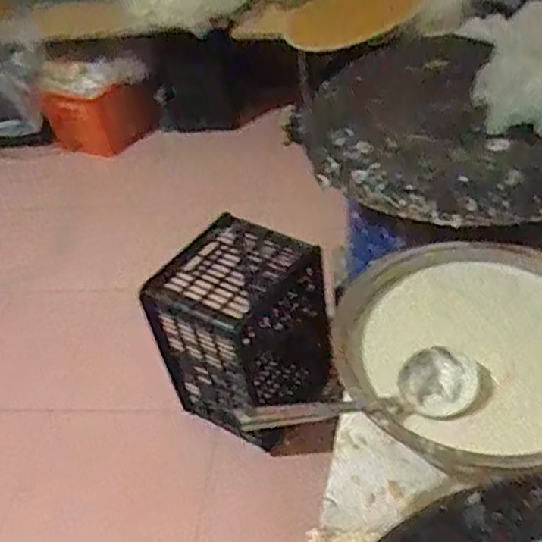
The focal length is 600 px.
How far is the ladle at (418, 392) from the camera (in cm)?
78.8
